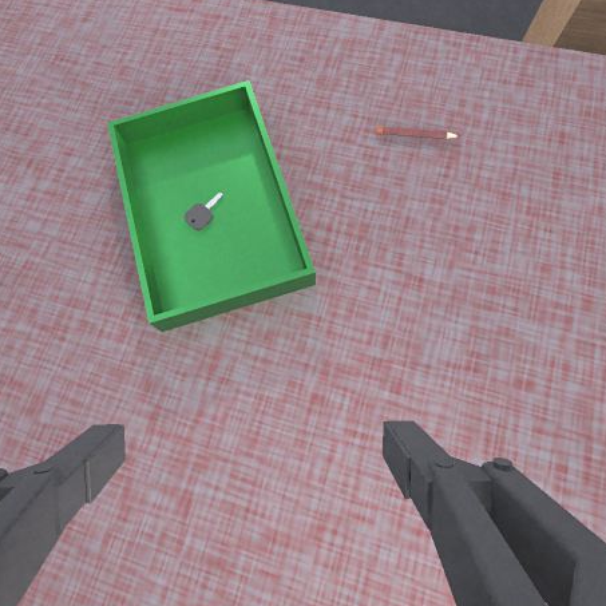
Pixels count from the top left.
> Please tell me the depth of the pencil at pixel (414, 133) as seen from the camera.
0.458 m
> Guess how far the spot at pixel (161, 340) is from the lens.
0.407 m
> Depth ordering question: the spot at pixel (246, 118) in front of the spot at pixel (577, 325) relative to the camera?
No
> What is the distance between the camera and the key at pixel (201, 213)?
0.439 m
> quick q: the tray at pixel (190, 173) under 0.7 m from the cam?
Yes
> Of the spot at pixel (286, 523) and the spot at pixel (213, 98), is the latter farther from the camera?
Yes
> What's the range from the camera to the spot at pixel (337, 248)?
0.429 m
